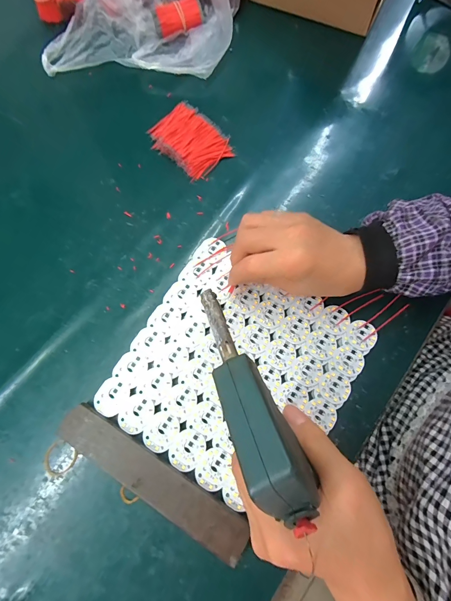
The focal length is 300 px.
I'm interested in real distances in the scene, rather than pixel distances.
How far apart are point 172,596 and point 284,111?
550 millimetres

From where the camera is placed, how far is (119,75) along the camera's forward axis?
0.423 metres

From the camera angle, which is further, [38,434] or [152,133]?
[152,133]

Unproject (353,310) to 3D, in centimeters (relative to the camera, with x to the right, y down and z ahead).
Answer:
(13.6, 1.1, 31.8)

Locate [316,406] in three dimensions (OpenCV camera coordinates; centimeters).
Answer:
(9.0, 10.5, 29.6)

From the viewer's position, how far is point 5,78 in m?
0.437

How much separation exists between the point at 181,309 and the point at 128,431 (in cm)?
13.2

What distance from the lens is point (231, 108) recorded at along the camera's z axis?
0.405 metres

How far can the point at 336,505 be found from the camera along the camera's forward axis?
0.177 metres

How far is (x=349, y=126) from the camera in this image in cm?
38.6

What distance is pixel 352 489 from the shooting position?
0.593ft

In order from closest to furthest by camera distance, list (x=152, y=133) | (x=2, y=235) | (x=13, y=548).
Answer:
(x=13, y=548)
(x=2, y=235)
(x=152, y=133)

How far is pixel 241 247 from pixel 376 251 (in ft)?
0.406

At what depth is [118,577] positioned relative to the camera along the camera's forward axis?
0.270 m

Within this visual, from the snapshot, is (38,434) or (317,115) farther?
(317,115)

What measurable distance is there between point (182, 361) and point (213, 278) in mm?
96

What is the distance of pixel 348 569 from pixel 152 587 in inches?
7.54

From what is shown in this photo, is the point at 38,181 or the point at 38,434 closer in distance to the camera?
the point at 38,434

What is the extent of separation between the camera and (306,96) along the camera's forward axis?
0.408 meters

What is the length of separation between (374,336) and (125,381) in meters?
0.262

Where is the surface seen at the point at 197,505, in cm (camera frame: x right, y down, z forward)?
(-2.5, 18.5, 26.9)

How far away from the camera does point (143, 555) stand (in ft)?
0.899

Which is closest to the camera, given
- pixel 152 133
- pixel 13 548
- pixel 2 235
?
pixel 13 548
